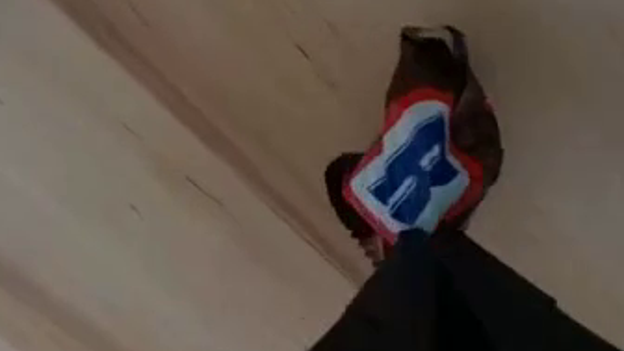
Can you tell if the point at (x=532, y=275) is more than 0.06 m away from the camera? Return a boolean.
True
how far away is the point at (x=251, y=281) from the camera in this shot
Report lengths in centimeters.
Roughly 15.0 cm.
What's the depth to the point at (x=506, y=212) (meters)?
Roughly 0.127 m.
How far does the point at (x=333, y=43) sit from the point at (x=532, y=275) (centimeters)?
Roughly 6.7 cm.
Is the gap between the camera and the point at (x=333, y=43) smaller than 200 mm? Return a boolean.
True
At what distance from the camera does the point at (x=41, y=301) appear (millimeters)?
Roughly 170 mm.
